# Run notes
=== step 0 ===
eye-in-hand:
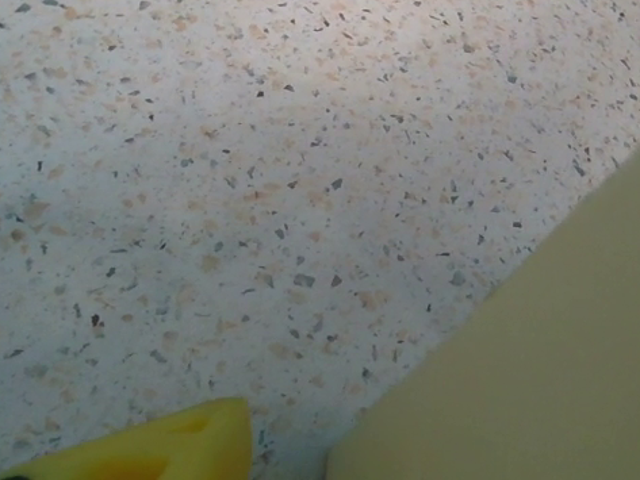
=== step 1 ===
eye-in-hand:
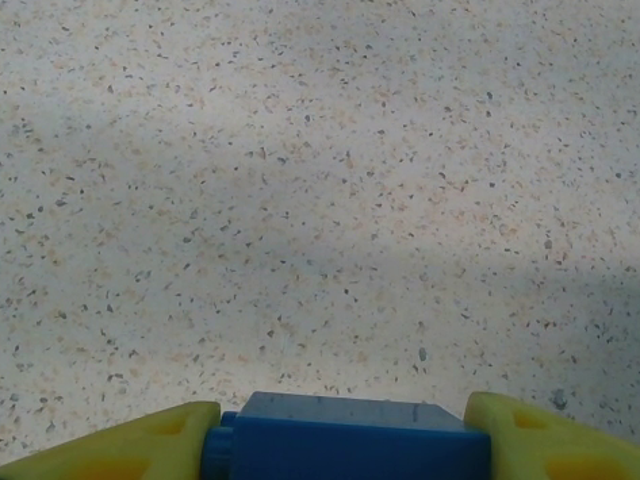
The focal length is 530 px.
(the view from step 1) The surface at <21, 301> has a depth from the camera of 20.4 cm.
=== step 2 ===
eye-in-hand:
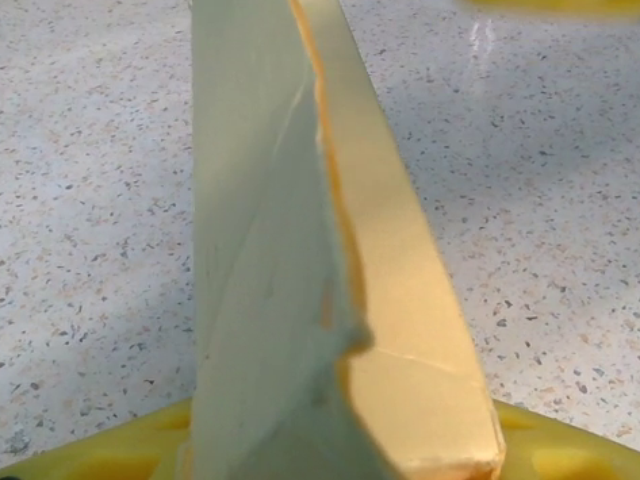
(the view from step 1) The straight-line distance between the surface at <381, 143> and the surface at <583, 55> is 14.2 cm.
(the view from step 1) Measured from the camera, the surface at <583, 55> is 29.4 cm away.
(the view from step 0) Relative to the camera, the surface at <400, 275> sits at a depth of 13.0 cm.
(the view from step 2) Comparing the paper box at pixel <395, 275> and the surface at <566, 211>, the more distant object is the surface at <566, 211>.
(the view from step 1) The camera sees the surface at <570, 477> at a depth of 7.0 cm.
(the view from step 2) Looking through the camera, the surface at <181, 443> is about 7.3 cm away.
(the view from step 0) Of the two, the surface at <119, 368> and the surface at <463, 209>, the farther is the surface at <463, 209>.
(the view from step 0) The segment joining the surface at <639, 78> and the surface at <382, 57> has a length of 10.4 cm.
